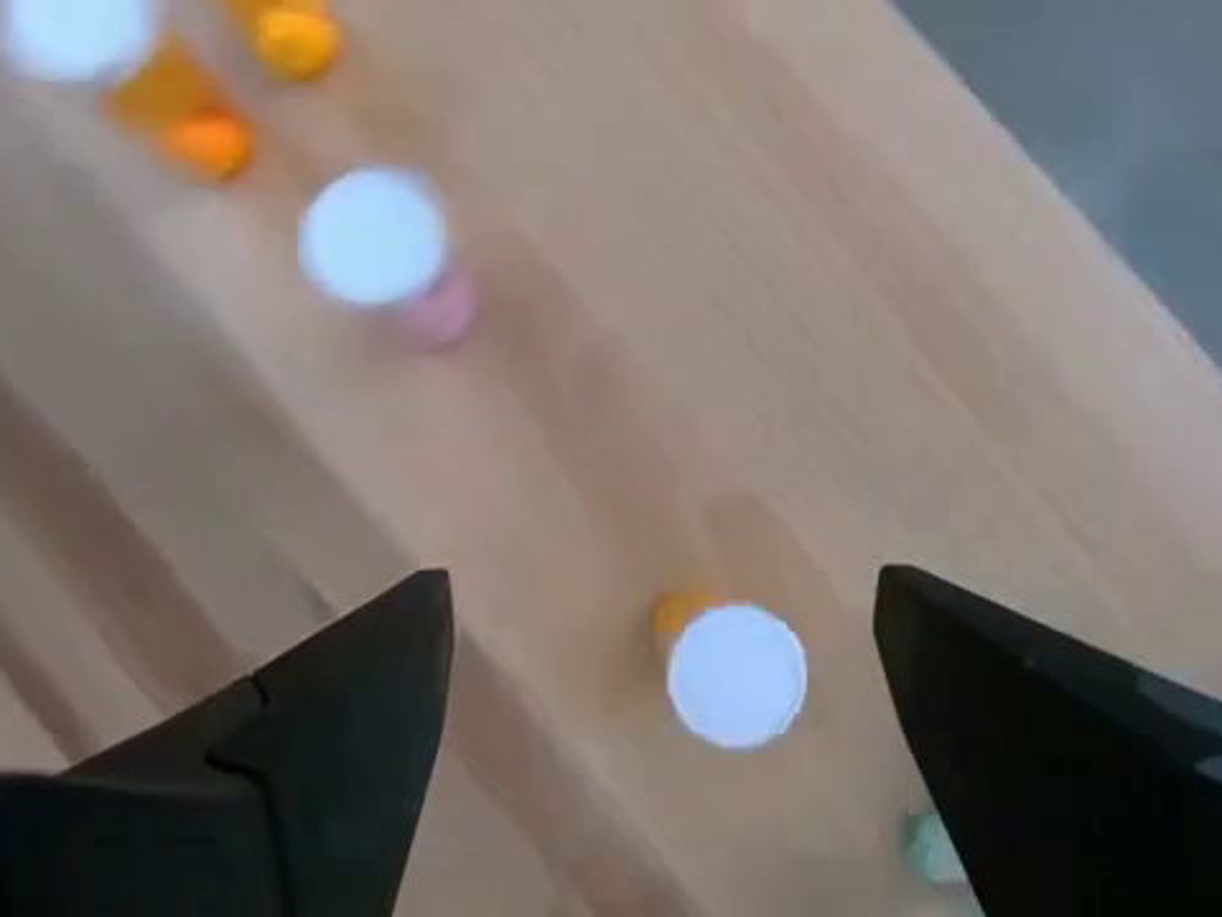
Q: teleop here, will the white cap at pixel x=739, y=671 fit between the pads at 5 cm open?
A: Yes
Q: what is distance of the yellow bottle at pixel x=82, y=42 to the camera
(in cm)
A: Approximately 16.1 cm.
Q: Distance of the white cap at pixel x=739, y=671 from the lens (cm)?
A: Roughly 15.1 cm from the viewpoint.
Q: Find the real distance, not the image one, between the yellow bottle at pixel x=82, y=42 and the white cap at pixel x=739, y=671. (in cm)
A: I get 17.6 cm.
